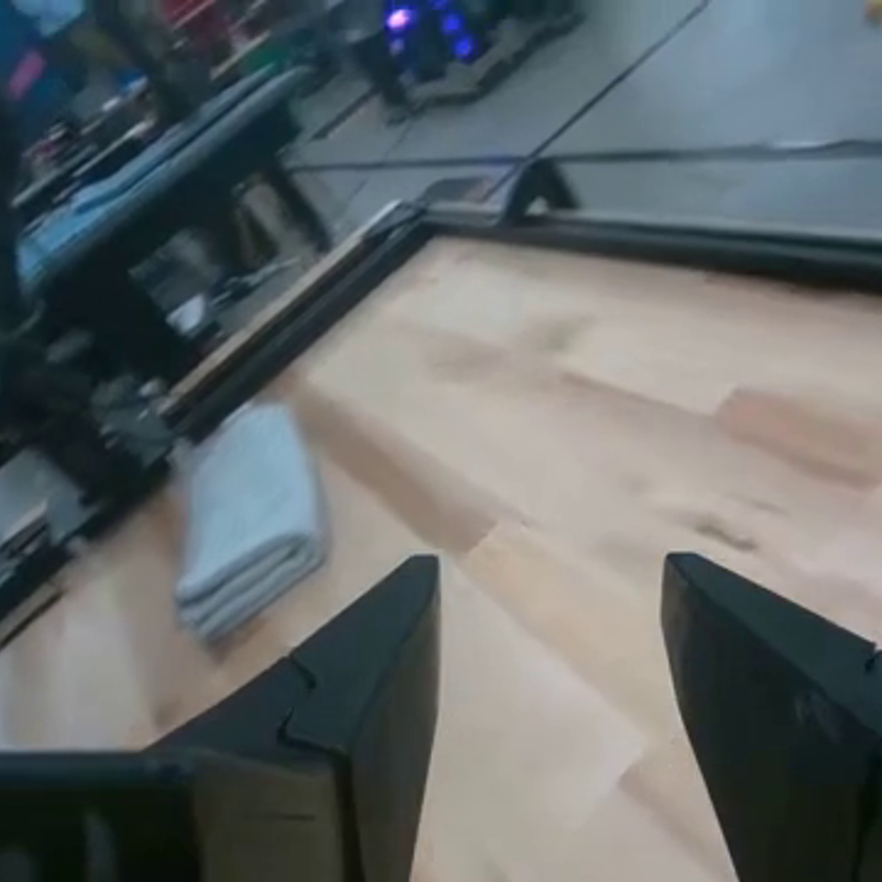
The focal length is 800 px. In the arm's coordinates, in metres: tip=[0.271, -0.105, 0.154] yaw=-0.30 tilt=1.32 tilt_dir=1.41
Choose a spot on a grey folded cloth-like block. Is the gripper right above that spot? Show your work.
Grey folded cloth-like block: pixel (248, 513)
Spot straight below the gripper: below the image
Gap right in the image ≈ -0.259 m
Gap up in the image ≈ 0.304 m
Image right, in the arm's axes = (cos(yaw), sin(yaw)) = (cos(-0.30), sin(-0.30)) = (0.955, -0.296)
Image up, in the arm's axes = (-sin(yaw), cos(yaw)) = (0.296, 0.955)
Move = gap right · image right + gap up · image up = -0.259 · (0.955, -0.296) + 0.304 · (0.296, 0.955) = (-0.157, 0.367) m
Target = tip + move = (0.271, -0.105) + (-0.157, 0.367) = (0.114, 0.262) m
Length of the move = √((-0.157)² + 0.367²) = 0.399 m
Lined up (within 0.02 m)? 0.399 ≥ 0.02, so no
